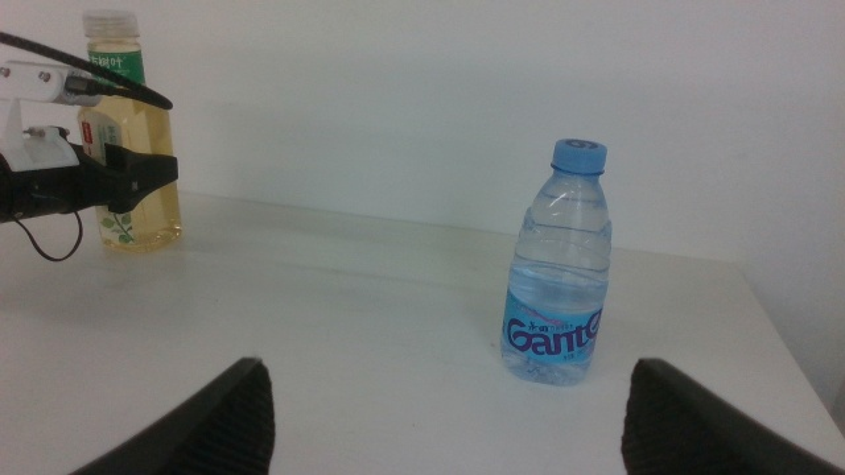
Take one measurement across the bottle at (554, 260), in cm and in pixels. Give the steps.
Actual span: about 6.0 cm
Opposite edges: (513, 254), (607, 268)
Span in the image = sqrt((607 - 513)^2 + (268 - 254)^2) = 95 px
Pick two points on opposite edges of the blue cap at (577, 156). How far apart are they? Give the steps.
Actual span: about 3.0 cm
Opposite edges: (555, 152), (605, 161)
Span in the image = sqrt((605 - 555)^2 + (161 - 152)^2) = 51 px
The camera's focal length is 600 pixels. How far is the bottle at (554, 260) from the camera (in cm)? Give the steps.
Distance from the camera = focal length * actual span / span in the image = 600 * 6.0 / 95 = 37.9 cm
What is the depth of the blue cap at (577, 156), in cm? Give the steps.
Distance from the camera = focal length * actual span / span in the image = 600 * 3.0 / 51 = 35.3 cm
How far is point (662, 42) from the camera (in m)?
0.552
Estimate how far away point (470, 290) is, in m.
0.534
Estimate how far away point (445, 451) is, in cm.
35.2
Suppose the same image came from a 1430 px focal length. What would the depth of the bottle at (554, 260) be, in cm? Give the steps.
Distance from the camera = focal length * actual span / span in the image = 1430 * 6.0 / 95 = 90.3 cm
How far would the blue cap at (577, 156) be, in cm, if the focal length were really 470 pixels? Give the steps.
Distance from the camera = focal length * actual span / span in the image = 470 * 3.0 / 51 = 27.6 cm
